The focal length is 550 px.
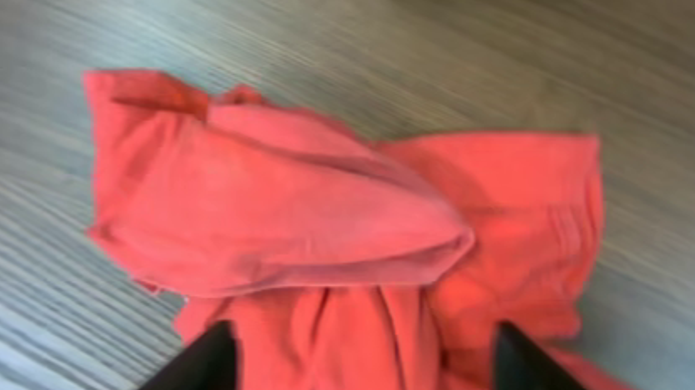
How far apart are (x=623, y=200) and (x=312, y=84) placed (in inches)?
9.08

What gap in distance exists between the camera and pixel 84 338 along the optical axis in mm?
362

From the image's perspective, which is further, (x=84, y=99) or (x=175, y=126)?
(x=84, y=99)

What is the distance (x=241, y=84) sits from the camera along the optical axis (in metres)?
0.364

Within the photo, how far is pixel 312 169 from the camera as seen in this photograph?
309 mm

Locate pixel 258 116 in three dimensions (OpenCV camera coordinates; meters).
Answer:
(-0.051, -0.046, 0.312)

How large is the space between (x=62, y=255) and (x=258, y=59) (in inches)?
7.09

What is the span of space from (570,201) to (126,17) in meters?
0.323

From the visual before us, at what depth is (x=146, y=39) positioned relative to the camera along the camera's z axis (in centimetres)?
36.3

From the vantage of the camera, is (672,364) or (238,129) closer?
(238,129)

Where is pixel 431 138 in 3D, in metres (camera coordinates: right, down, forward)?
(0.056, -0.038, 0.359)

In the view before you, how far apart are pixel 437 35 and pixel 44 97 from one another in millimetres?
267

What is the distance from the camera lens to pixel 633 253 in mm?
372

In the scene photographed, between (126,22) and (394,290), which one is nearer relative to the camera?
(394,290)

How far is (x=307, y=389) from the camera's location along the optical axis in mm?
326

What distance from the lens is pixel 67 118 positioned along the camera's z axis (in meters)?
0.361

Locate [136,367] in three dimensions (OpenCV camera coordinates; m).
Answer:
(-0.135, 0.110, 0.362)

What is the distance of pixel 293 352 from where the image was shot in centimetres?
33.5

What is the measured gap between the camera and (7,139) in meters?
0.360

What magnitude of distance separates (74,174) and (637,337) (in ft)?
1.292

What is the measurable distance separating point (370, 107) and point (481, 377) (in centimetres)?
18.8
